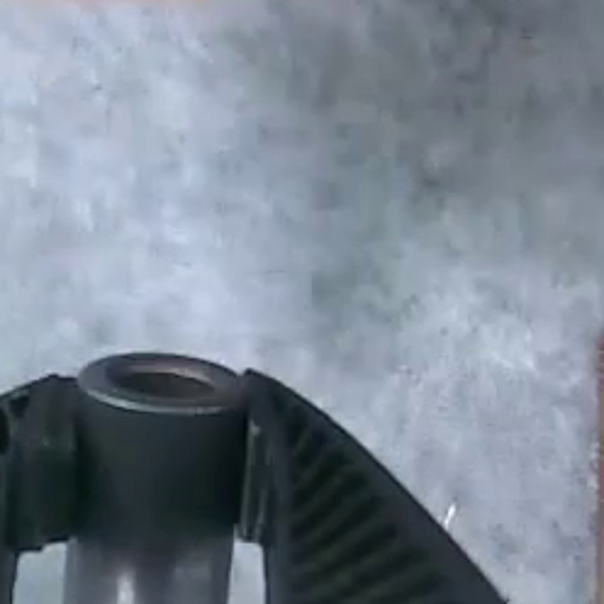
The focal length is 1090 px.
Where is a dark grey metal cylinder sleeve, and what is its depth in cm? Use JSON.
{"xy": [159, 415], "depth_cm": 11.2}
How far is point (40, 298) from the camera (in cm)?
16.8
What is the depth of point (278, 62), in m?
0.156
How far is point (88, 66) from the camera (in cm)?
15.9
